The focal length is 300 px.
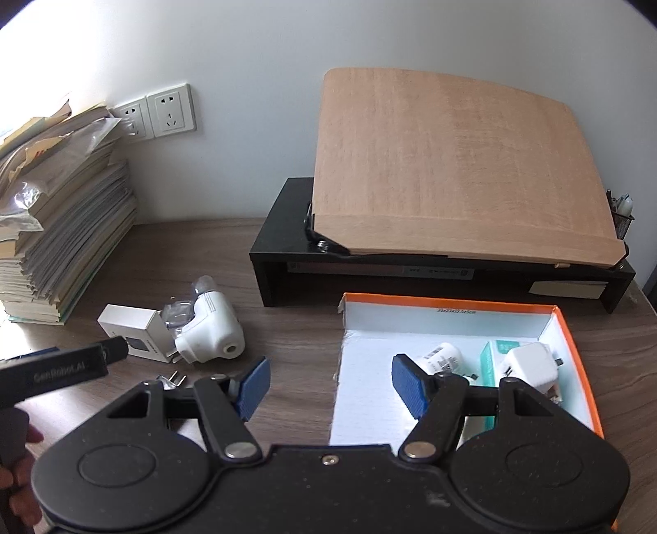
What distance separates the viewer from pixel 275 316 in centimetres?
32.9

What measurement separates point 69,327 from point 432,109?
1.855 feet

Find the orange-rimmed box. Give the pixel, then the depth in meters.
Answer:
(553,331), 0.252 meters

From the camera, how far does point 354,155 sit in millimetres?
302

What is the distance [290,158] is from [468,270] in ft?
0.99

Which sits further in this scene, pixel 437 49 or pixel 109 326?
pixel 437 49

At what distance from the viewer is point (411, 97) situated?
31.6 centimetres

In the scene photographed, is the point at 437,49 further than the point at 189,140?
No

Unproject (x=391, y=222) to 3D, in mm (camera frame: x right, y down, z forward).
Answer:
(55, -59, 268)

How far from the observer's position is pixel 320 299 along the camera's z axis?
13.68 inches

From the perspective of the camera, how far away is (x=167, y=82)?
352 mm

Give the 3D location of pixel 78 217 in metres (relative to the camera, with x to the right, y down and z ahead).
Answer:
(-0.387, -0.109, 0.343)

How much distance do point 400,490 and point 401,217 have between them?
0.25 meters

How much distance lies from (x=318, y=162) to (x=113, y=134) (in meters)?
0.41

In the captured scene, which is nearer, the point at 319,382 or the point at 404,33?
the point at 319,382

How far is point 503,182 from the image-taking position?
28.2 centimetres

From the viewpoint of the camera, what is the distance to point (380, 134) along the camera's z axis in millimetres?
306

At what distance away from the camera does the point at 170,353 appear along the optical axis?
28.4cm
